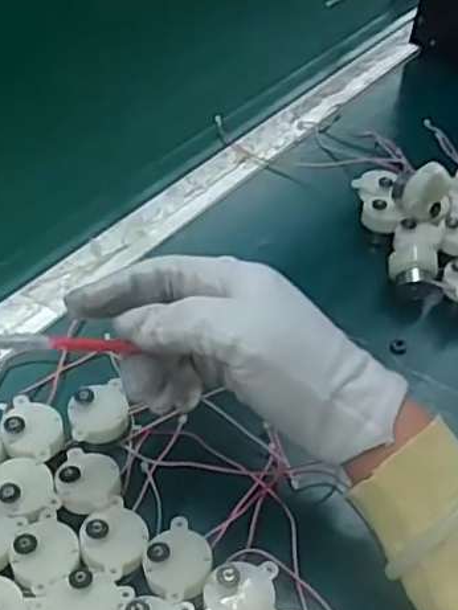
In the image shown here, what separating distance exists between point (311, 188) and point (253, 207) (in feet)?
0.19

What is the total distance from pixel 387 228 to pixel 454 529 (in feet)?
0.91

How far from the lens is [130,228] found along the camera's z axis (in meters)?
0.56

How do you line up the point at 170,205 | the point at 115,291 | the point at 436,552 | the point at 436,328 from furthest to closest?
the point at 170,205 > the point at 436,328 > the point at 115,291 > the point at 436,552

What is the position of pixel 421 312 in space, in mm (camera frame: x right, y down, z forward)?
(129, 7, 503)

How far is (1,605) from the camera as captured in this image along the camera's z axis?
0.30m

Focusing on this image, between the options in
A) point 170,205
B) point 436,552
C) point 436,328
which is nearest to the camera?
point 436,552

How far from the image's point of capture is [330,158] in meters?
0.64

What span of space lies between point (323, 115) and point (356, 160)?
6.9cm

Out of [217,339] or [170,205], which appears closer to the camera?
[217,339]

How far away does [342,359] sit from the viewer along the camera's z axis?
1.046 feet

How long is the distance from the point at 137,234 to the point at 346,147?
21.0cm

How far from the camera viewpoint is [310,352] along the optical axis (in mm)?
312

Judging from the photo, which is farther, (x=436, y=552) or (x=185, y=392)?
(x=185, y=392)

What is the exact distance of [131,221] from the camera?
563mm

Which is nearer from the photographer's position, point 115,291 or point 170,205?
point 115,291

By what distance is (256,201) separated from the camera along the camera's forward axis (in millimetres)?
596

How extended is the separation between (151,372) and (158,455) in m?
0.09

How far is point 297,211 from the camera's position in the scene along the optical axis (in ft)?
1.94

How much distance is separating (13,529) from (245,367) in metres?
0.14

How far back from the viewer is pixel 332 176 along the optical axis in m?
0.63

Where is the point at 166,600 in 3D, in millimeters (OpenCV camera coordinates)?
(-28, 131, 311)

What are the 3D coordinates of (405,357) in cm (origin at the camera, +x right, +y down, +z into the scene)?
(11.2, 3.4, 46.9)
